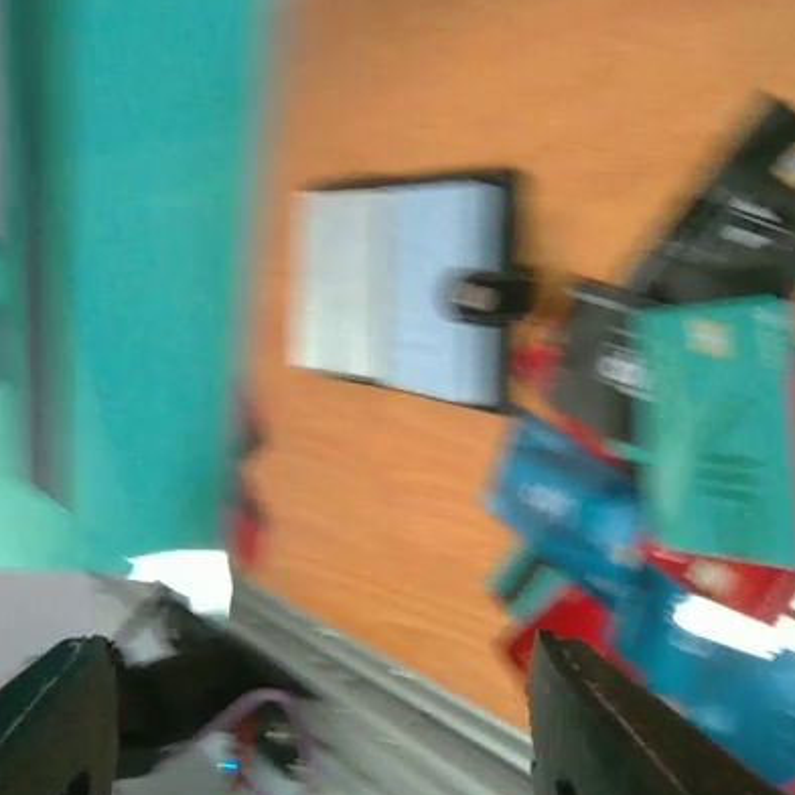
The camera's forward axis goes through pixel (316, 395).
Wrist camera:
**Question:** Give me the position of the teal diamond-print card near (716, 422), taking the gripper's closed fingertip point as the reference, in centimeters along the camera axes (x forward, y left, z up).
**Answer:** (17.0, -13.3, 2.5)

